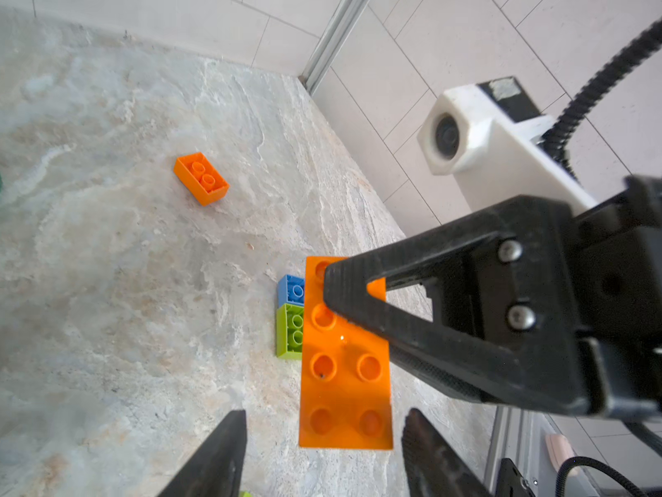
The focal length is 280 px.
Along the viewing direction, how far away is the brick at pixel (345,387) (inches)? 3.7 inches
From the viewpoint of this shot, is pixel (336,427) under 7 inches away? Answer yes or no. Yes
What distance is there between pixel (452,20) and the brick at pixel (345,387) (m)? 0.605 meters
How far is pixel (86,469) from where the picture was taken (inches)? 6.3 inches
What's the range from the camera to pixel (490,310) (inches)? 4.0 inches
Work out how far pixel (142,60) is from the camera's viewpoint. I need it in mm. 355 millimeters
